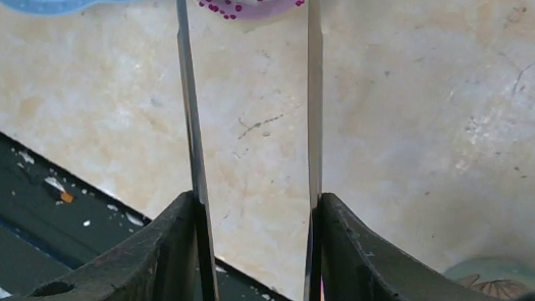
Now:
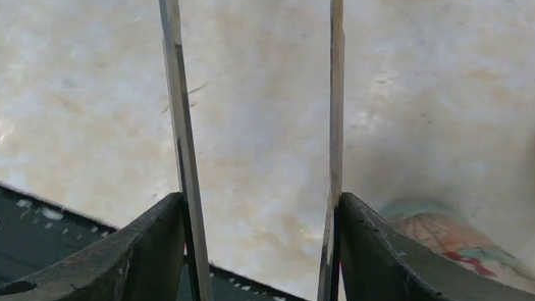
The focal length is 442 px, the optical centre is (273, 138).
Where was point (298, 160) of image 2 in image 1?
[369, 200]
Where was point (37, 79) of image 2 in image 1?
[130, 97]
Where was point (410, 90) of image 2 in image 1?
[502, 139]
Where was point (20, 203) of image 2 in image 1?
[110, 206]
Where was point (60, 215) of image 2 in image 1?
[142, 222]
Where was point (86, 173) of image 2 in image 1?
[166, 188]
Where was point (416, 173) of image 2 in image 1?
[502, 231]
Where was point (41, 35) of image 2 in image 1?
[136, 57]
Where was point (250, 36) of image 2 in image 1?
[329, 70]
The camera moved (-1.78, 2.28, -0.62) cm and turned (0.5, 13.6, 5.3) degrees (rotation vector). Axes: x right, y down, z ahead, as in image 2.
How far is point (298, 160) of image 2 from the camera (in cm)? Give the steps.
In image 1: (369, 200)
Lens distortion: small
With the camera's turn undone = (369, 200) rotated by (-0.5, -13.6, -5.3) degrees = (268, 198)
Shift in y = 198 − 160 = 38 px
Pixels from centre = 198 − 138 = 60 px
Depth = (focal length × move down − pixels from centre × move ahead) / shift = (442 × 2.28 − 60 × (-0.62)) / 38 = (1007.76 − (-37.2)) / 38 = 1044.96 / 38 = 27.5 cm
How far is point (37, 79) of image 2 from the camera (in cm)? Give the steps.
In image 1: (130, 97)
Lens distortion: small
With the camera's turn undone = (130, 97) rotated by (-0.5, -13.6, -5.3) degrees = (-1, 117)
Shift in x = -1 − 37 = -38 px
Pixels from centre = -1 − 273 = -274 px
Depth = (focal length × move right − pixels from centre × move ahead) / shift = (442 × (-1.78) − (-274) × (-0.62)) / (-38) = (-786.76 − 169.88) / (-38) = -956.64 / (-38) = 25.2 cm
